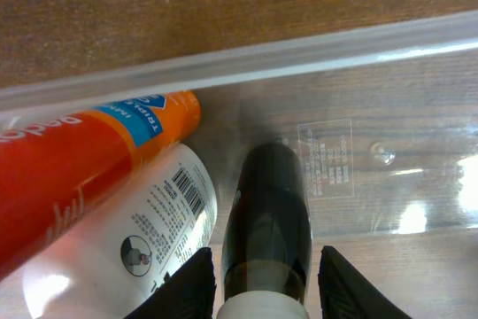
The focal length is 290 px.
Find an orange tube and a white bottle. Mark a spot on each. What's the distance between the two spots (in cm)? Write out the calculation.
Orange tube: pixel (58, 163), depth ≈ 6.3 cm
White bottle: pixel (94, 276), depth ≈ 8.1 cm
Gap in the image plane ≈ 3.2 cm
Depth gap = 8.1 - 6.3 = 1.8 cm
Distance = √(gap in the image plane² + depth gap²) = √(3.2² + 1.8²) = 3.7 cm
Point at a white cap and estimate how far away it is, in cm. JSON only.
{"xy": [261, 305], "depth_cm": 6.3}
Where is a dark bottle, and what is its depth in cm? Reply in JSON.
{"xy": [266, 246], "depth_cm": 7.6}
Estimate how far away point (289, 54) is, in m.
0.15
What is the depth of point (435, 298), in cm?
20.6
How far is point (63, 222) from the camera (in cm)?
6.2
